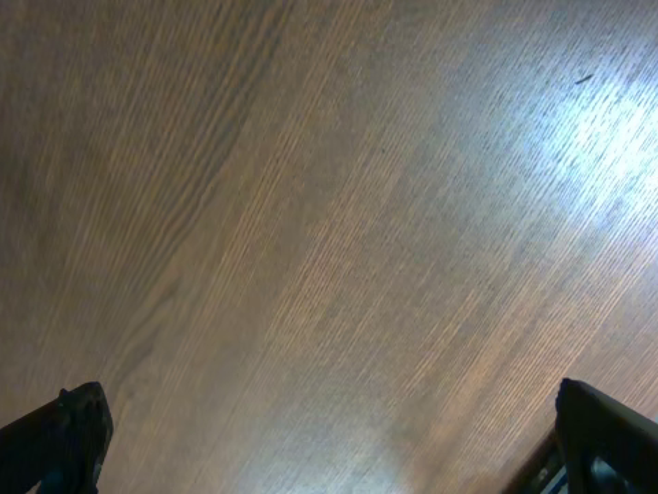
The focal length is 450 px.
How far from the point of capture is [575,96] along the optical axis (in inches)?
10.42

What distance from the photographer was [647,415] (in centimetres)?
34.8

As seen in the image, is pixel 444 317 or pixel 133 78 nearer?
pixel 133 78

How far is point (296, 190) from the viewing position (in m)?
0.279

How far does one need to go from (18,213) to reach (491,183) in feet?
0.988

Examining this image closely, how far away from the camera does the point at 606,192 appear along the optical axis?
28.5cm

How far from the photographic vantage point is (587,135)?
0.894 ft

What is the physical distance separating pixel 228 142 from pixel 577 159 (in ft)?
0.711

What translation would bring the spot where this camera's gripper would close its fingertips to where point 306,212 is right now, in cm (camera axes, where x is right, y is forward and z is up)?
(-1.3, 18.9, 5.7)

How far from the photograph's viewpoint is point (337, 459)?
0.355 metres

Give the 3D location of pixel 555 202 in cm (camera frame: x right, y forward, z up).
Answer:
(14.6, 28.7, 2.9)

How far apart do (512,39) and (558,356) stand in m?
0.222

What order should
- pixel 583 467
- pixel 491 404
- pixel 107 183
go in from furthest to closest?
pixel 491 404 → pixel 107 183 → pixel 583 467

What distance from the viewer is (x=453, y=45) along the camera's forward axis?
25.3cm

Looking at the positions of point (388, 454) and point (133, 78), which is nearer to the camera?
point (133, 78)

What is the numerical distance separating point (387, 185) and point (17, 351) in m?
0.286

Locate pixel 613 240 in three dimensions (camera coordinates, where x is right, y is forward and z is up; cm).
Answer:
(19.0, 29.7, 0.4)

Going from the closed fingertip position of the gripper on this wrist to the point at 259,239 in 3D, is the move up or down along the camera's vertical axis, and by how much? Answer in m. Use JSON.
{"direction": "up", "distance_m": 0.039}

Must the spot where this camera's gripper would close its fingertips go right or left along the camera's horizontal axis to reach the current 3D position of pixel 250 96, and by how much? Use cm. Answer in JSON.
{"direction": "left", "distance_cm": 4.4}

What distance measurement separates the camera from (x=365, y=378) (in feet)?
1.080

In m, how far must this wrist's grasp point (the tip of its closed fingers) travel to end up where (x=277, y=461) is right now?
0.296

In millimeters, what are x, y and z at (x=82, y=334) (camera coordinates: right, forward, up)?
(-174, 310, -62)

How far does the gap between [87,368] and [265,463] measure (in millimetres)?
155

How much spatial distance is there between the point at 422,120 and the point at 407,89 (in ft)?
0.065

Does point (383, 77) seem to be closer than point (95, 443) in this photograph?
No

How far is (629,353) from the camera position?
328mm

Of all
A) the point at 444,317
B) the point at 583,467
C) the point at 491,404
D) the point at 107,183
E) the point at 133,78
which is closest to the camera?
the point at 583,467
